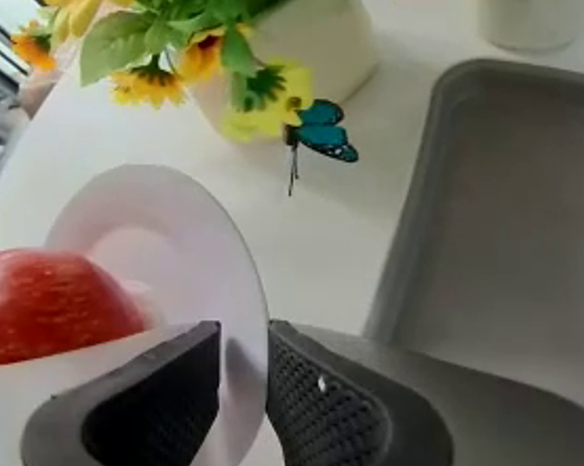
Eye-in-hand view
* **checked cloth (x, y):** not in frame
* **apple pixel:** x=34, y=306
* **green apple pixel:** green apple not visible
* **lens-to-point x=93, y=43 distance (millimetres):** 91
